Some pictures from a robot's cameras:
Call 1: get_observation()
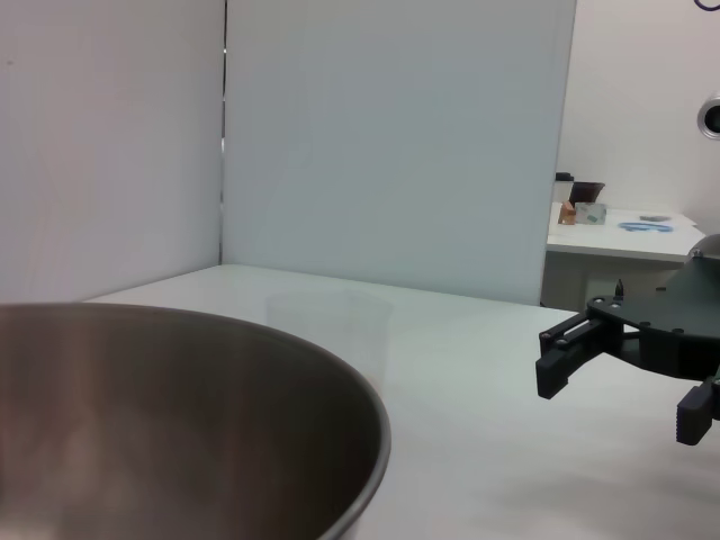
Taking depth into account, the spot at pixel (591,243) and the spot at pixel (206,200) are 38 in apart.
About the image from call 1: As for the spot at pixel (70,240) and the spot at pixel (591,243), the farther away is the spot at pixel (591,243).
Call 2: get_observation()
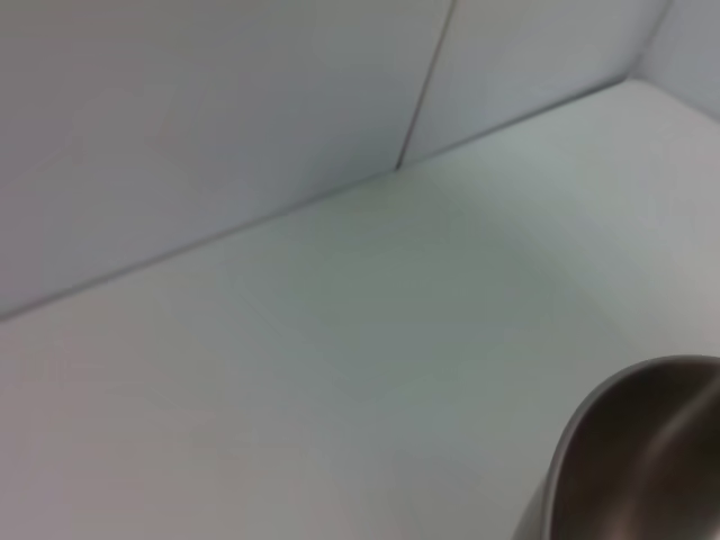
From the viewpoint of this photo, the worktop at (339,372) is 14 in away.
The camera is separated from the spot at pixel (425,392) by 14 in.
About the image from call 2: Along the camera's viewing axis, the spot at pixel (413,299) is 16 in out.
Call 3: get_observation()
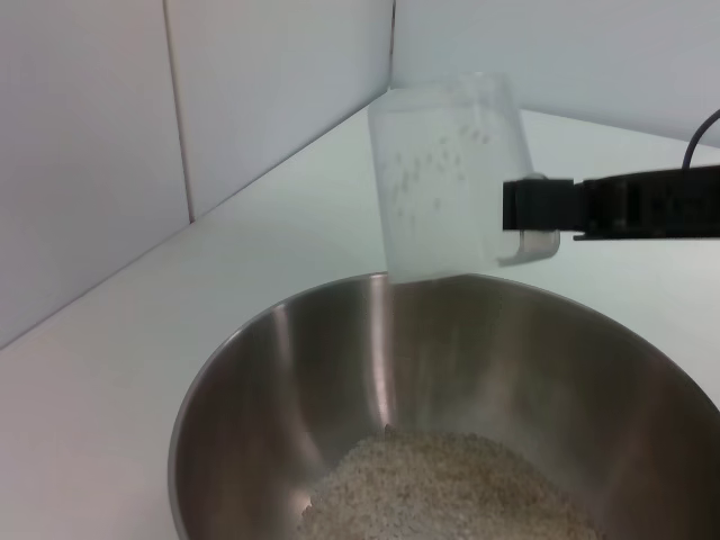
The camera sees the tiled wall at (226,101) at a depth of 22 in.
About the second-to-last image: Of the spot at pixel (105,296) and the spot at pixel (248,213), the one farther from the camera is the spot at pixel (248,213).
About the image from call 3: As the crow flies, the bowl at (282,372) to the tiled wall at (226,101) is 12 in.
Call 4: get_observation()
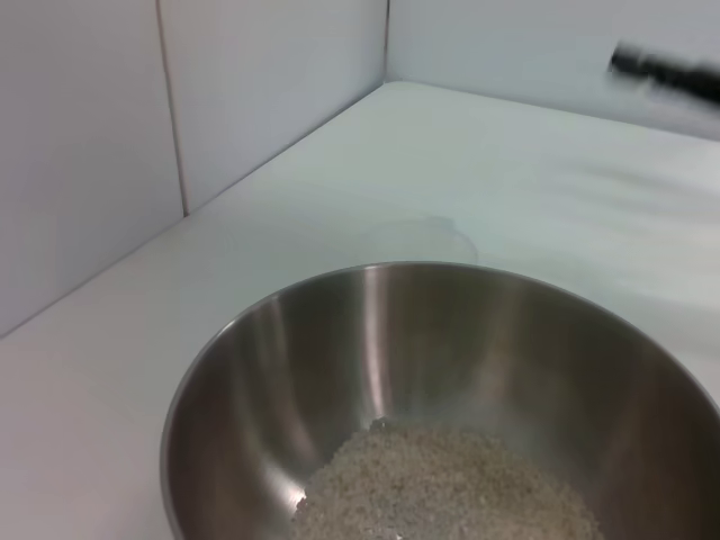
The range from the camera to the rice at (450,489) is 14 in.
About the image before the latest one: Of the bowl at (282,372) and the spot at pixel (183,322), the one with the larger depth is the spot at pixel (183,322).
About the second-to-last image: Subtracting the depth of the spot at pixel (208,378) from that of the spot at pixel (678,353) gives 6 in.
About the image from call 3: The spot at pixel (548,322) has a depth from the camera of 15 in.
